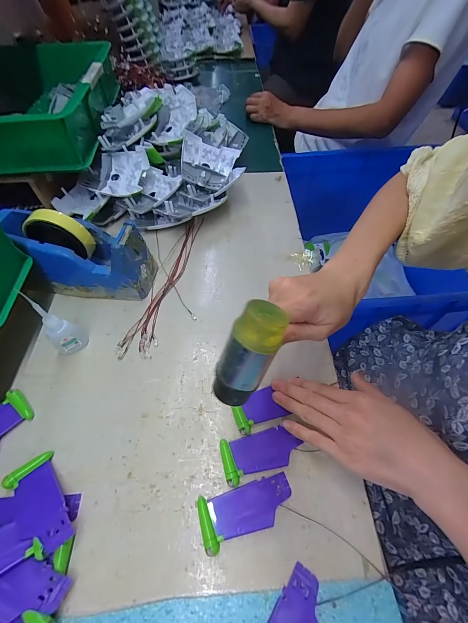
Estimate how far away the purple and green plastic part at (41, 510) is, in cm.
25.8
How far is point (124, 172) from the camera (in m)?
0.46
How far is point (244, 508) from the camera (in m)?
0.26
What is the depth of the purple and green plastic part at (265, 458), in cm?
29.2
